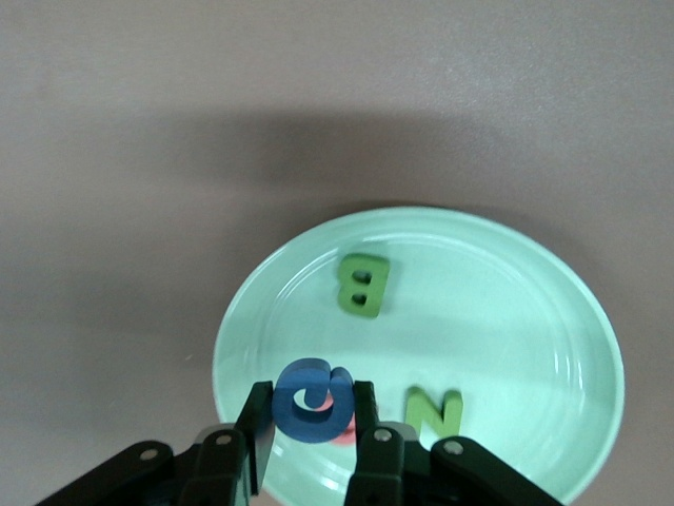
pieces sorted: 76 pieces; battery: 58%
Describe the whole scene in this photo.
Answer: Two black gripper fingers hold a blue, curled piece above a round pale green plate on a plain greyish surface. Two green letter shapes lie on the plate, and a pinkish-red piece is partly hidden behind the blue one. Soft shadows fall across the surface beyond the plate.
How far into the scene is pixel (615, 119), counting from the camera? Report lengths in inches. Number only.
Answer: 6.9
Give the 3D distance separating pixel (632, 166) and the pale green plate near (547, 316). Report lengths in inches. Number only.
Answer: 3.0
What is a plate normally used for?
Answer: A plate is normally used for holding and serving food.
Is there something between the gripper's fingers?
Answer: Yes, there is.
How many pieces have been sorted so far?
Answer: So far, 76 pieces have been sorted.
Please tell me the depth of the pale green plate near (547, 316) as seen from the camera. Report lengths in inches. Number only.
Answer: 7.8
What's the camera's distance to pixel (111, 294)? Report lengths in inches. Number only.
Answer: 9.4
